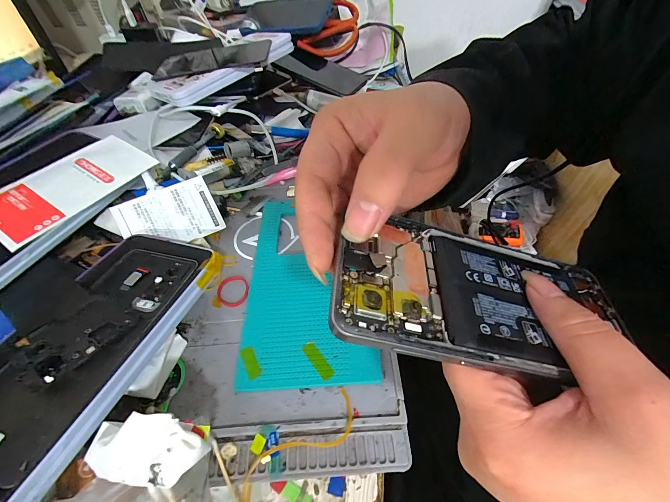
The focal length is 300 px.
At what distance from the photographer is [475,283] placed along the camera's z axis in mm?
148

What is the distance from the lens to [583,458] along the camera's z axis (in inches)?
3.93

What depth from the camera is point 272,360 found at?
0.231m

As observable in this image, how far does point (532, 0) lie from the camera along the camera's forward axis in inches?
30.91

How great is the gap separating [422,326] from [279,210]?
9.40 inches

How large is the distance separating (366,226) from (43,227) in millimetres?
288

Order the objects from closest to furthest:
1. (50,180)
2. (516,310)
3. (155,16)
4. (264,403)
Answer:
(516,310) < (264,403) < (50,180) < (155,16)

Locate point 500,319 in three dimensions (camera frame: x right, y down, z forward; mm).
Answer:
(76, 32, 137)

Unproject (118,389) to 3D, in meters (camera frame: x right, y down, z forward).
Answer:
(-0.135, 0.087, 0.185)

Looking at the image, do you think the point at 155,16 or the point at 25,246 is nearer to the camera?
the point at 25,246

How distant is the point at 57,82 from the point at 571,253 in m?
1.043

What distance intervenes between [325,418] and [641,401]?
0.168 meters

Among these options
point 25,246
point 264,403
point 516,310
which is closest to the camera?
point 516,310

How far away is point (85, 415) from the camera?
0.170 metres

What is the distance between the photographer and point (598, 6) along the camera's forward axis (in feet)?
0.768

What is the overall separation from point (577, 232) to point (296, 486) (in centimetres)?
87.4

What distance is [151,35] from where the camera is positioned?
0.470 m

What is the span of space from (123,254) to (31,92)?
0.209 m

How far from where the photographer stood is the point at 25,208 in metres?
0.262

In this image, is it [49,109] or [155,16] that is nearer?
[49,109]

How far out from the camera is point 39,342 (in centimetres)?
20.1

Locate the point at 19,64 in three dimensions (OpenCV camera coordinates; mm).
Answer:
(-334, -198, 314)
